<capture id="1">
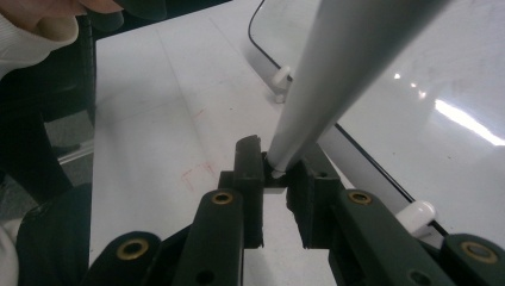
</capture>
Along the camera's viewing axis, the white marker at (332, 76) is five centimetres out.
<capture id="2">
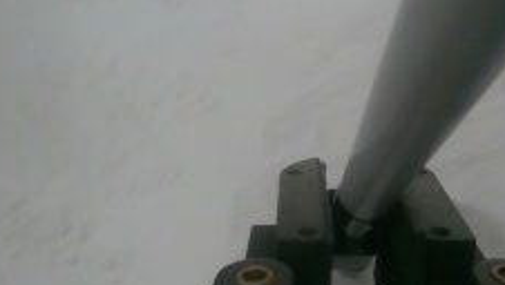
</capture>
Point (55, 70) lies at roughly twenty-five centimetres from the camera.
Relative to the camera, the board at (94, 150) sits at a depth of twenty-one centimetres.
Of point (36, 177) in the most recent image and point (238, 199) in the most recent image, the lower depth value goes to point (238, 199) in the most recent image.
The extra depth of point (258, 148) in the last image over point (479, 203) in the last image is five centimetres.
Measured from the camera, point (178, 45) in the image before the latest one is forty centimetres away.
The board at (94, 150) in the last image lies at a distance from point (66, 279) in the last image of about five centimetres.
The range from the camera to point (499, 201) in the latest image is eleven centimetres.
